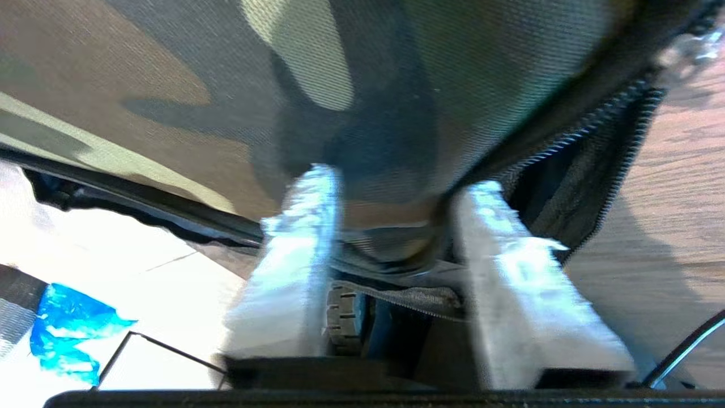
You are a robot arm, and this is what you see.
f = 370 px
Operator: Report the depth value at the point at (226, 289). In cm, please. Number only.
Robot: 81
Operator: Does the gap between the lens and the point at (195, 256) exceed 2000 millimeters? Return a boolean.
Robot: False
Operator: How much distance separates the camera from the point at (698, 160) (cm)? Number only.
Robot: 26
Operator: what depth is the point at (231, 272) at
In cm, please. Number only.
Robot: 73
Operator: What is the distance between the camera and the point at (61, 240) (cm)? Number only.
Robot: 89
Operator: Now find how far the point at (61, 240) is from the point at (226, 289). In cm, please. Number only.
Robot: 46
